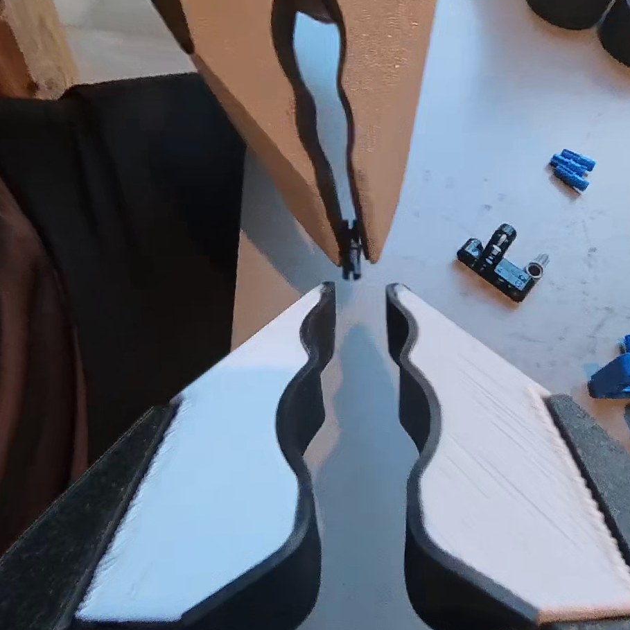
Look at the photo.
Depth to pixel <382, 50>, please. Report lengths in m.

0.135 meters.

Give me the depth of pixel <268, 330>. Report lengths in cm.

11.7 centimeters.

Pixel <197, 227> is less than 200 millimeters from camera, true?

No.

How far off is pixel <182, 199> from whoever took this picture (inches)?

12.7 inches.

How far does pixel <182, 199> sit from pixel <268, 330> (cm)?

22.4 centimeters.

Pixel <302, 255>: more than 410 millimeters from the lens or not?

No.

